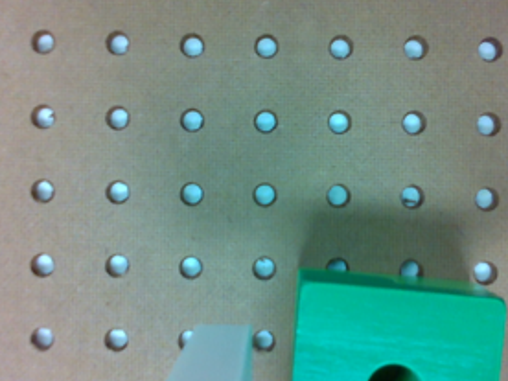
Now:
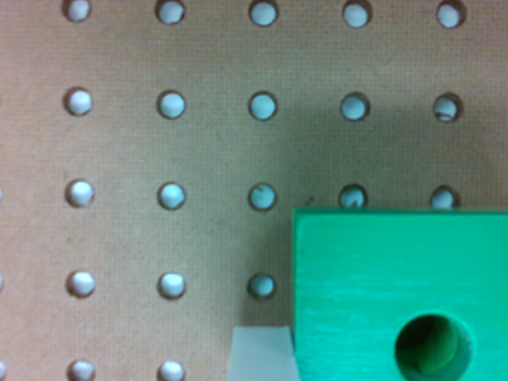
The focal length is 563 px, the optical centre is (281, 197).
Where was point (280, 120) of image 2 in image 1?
[279, 206]
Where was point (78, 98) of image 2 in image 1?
[118, 188]
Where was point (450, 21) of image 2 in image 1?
[413, 128]
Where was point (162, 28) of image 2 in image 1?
[185, 135]
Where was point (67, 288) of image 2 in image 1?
[105, 342]
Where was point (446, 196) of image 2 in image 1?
[412, 266]
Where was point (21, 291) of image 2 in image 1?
[68, 345]
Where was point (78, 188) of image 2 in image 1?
[116, 261]
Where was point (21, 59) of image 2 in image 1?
[72, 159]
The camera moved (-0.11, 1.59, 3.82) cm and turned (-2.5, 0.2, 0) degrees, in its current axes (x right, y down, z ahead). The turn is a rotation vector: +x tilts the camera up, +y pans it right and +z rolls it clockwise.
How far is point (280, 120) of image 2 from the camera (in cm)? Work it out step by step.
Match in image 1: (279, 206)
Lens distortion: small
With the camera's turn undone = (279, 206) rotated by (2.5, -0.2, 0) degrees = (277, 181)
Disparity in y = 181 - 120 = 61 px
Pixels from centre = 181 - 197 = -16 px
Depth = (focal length * move down - pixels from centre * move ahead) / disparity = (563 * 1.59 - (-16) * 3.82) / 61 = (895.17 - (-61.12)) / 61 = 956.29 / 61 = 15.7 cm
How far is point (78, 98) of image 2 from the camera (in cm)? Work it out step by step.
Match in image 1: (118, 188)
Lens distortion: small
With the camera's turn undone = (118, 188) rotated by (2.5, -0.2, 0) degrees = (116, 163)
Disparity in y = 163 - 98 = 65 px
Pixels from centre = 163 - 197 = -34 px
Depth = (focal length * move down - pixels from centre * move ahead) / disparity = (563 * 1.59 - (-34) * 3.82) / 65 = (895.17 - (-129.88)) / 65 = 1025.05 / 65 = 15.8 cm
